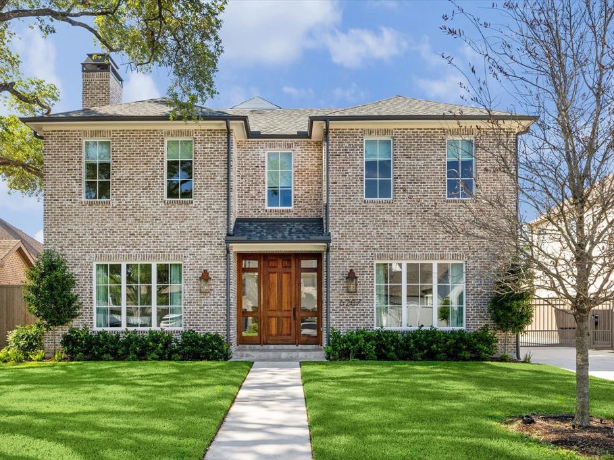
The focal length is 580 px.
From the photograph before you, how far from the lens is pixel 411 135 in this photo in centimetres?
1502

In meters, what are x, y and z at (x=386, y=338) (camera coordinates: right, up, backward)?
(1.92, -2.64, -14.19)

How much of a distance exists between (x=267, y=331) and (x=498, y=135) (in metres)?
9.91

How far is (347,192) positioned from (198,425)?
8815 millimetres

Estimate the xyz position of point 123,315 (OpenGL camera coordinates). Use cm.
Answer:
(-462, -217, -1472)

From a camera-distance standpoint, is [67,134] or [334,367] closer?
[334,367]

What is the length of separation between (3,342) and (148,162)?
8.17 m

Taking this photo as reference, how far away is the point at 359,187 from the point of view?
15.0 metres

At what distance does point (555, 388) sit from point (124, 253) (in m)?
10.4

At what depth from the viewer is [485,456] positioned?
19.9 feet

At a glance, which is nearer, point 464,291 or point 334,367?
point 334,367

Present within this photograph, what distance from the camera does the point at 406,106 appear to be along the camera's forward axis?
15955mm

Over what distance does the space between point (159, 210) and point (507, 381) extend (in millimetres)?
9174

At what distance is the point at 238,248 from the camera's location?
1510cm

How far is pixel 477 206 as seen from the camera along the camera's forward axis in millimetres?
8572

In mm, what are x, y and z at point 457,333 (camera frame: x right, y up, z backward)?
(3685, -2536, -14260)

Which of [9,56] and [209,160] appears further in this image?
[9,56]

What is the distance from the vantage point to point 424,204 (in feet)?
49.3

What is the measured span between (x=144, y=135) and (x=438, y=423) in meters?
10.8

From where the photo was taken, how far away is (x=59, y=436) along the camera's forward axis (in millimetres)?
6838

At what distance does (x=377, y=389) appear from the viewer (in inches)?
391

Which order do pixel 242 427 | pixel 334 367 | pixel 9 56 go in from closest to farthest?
pixel 242 427 < pixel 334 367 < pixel 9 56

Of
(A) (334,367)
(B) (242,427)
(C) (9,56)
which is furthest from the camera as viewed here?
(C) (9,56)
